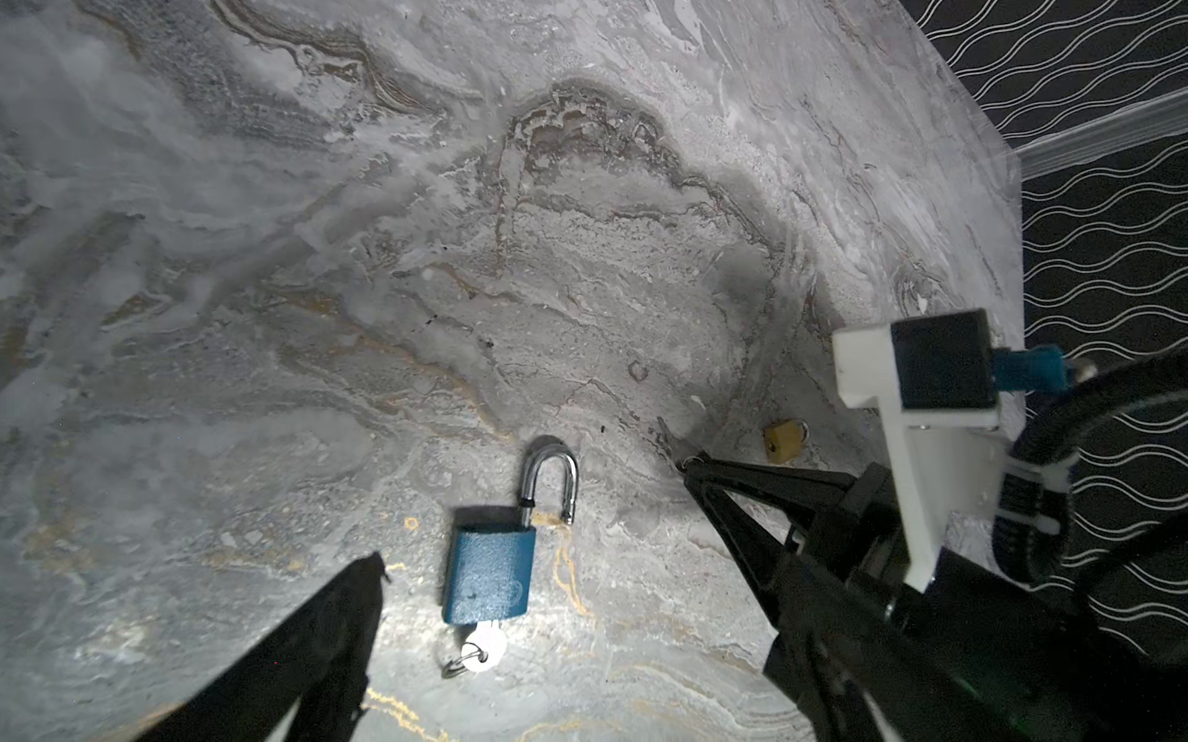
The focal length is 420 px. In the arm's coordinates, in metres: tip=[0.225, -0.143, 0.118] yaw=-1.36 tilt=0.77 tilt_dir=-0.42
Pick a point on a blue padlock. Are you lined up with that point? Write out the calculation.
Blue padlock: pixel (489, 583)
Going straight down, the gripper lands at: (459, 497)
Error right in the image ≈ 0.012 m
Error up in the image ≈ -0.032 m
Image right, in the arm's axes = (cos(yaw), sin(yaw)) = (cos(-1.36), sin(-1.36)) = (0.209, -0.978)
Image up, in the arm's axes = (-sin(yaw), cos(yaw)) = (0.978, 0.209)
Move = error right × image right + error up × image up = 0.012 × (0.209, -0.978) + (-0.032) × (0.978, 0.209) = (-0.029, -0.018) m
Goal = tip + move = (0.225, -0.143) + (-0.029, -0.018) = (0.196, -0.161) m
Length of the move = √((-0.029)² + (-0.018)²) = 0.034 m
Lined up (within 0.02 m)? 0.034 ≥ 0.02, so no
